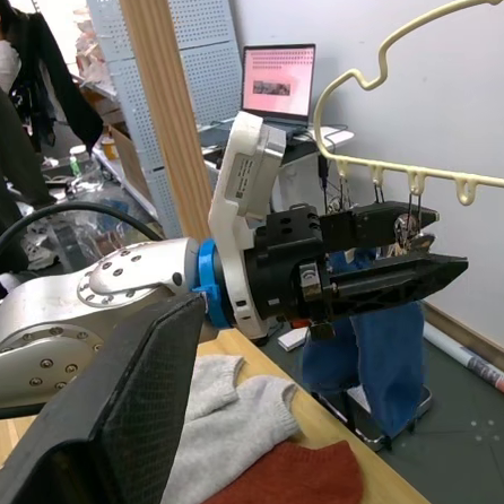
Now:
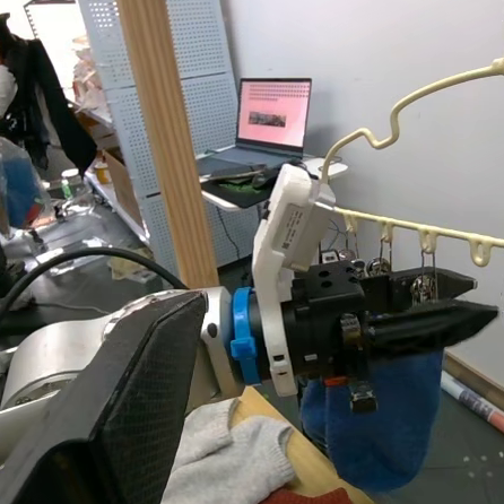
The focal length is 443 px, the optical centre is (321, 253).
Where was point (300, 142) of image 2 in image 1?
[305, 111]
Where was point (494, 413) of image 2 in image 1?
[502, 378]
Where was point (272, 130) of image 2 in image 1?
[277, 99]
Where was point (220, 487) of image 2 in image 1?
[226, 440]
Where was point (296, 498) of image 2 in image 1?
[300, 450]
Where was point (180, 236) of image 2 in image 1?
[182, 200]
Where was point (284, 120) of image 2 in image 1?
[288, 88]
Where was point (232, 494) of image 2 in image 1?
[237, 447]
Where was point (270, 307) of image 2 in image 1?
moved
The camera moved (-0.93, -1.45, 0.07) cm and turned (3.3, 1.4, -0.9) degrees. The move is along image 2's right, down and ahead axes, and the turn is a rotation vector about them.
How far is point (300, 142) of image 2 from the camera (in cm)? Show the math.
Match in image 1: (305, 111)
Lens distortion: small
With the camera's turn undone = (305, 111) rotated by (-3.3, -1.4, 0.9) degrees = (297, 138)
Disparity in y = 138 - 142 = -4 px, too small to triangulate
Estimated depth ≈ 135.4 cm
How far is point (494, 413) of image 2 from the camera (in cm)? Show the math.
Match in image 1: (502, 378)
Lens distortion: small
With the camera's turn undone = (502, 378) rotated by (-3.3, -1.4, 0.9) degrees = (490, 407)
Disparity in y = 407 - 413 = -6 px, too small to triangulate
Estimated depth ≈ 115.6 cm
